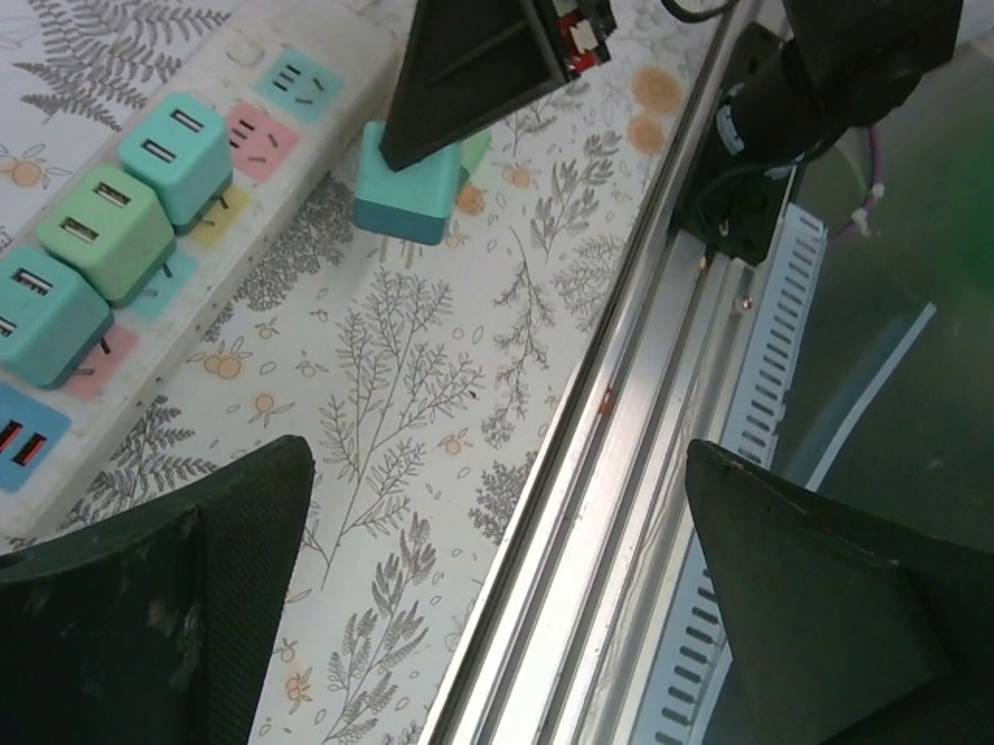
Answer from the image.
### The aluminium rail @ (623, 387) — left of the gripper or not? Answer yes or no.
no

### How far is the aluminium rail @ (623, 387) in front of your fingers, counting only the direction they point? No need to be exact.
Approximately 6 in.

